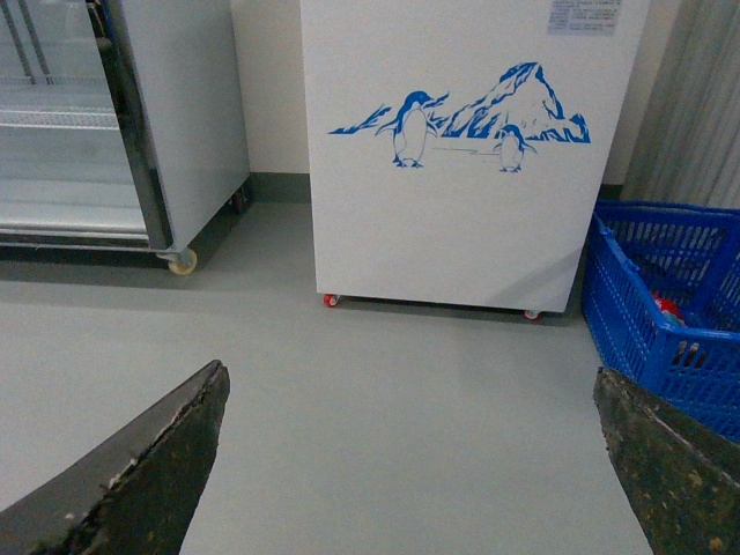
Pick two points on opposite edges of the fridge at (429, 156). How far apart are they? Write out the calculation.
Actual span ~ 48.4 cm
Opposite edges: (309, 156), (607, 156)
Span in pixels = 607 - 309 = 298 px
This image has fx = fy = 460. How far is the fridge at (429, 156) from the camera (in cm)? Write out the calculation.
Depth = focal length * actual span / span in pixels = 460 * 48.4 / 298 = 74.7 cm
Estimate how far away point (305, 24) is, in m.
0.679
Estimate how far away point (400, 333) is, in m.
0.908
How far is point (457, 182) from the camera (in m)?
0.774
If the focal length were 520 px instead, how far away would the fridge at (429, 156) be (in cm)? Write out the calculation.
Depth = focal length * actual span / span in pixels = 520 * 48.4 / 298 = 84.5 cm
